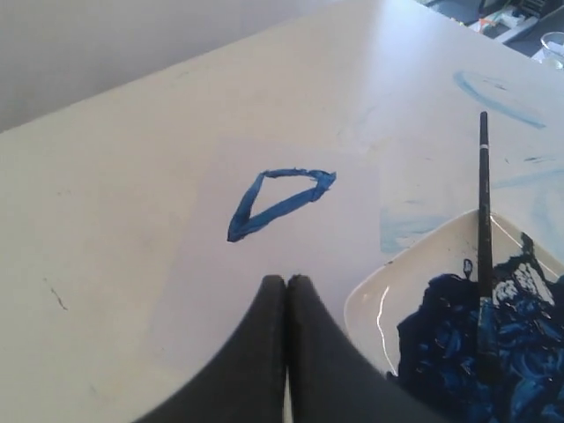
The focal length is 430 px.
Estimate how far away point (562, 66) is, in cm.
146.4
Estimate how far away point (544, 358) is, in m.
0.384
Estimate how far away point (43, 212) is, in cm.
47.1
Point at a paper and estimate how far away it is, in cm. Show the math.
Position in the image: (326, 241)
Edge pixels: (187, 231), (350, 290)
Size in the image = √((350 − 187)² + (290 − 231)²) = 173 px
Real size ≈ 17.8 cm
Depth = focal length × real size ÷ size in the image = 430 × 17.8 ÷ 173 = 44.2 cm
